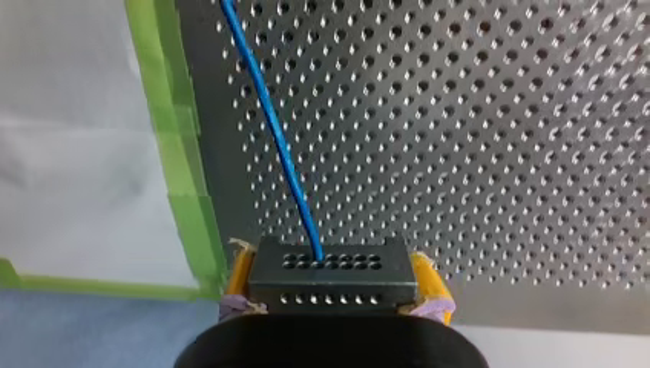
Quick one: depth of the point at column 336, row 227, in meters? 0.438 meters
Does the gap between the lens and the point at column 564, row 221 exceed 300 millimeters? yep
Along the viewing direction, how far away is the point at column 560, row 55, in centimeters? 32.2 centimeters
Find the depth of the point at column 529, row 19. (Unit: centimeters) 31.2 centimeters
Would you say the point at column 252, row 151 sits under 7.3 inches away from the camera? nope
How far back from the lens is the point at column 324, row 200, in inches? 16.6 inches
